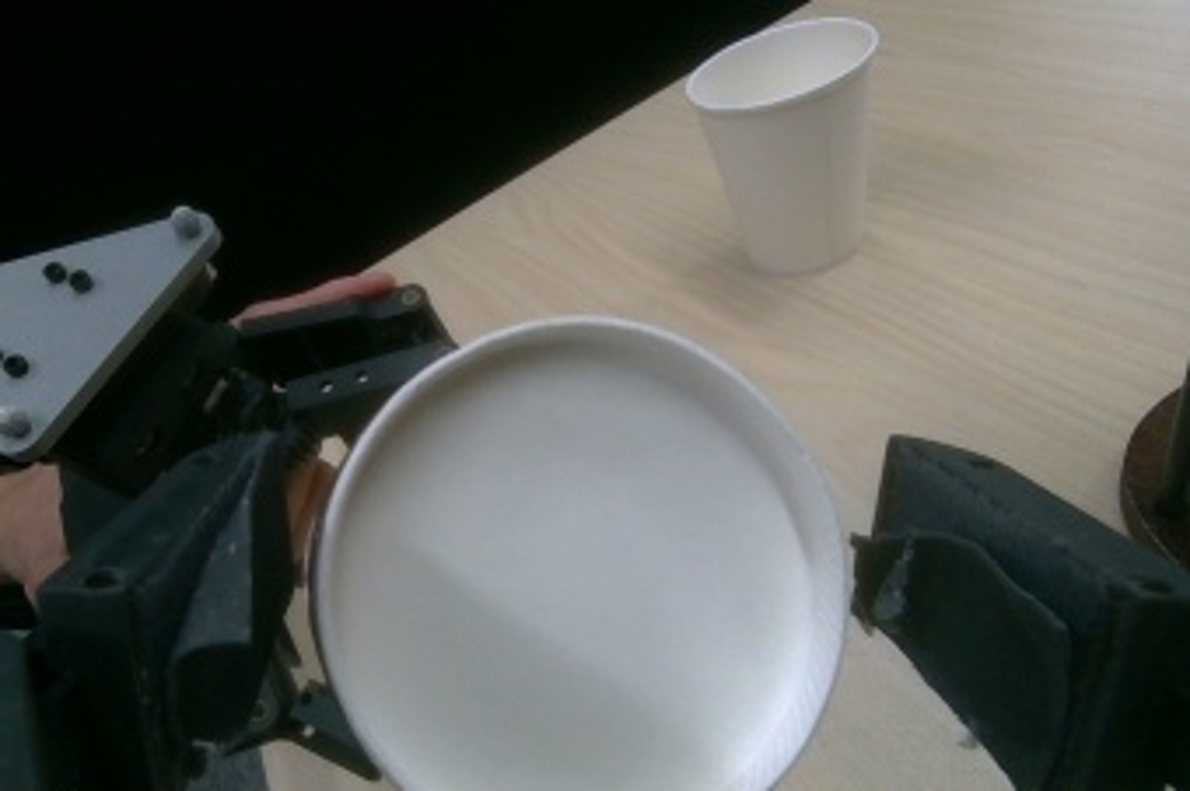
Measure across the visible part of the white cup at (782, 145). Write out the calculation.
Physical size ≈ 6.3 cm
Opposite edges: (712, 145), (866, 145)
Apparent size = 866 − 712 = 154 px
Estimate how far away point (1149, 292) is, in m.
0.277
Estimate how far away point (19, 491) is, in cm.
22.4
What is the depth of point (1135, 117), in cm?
34.7
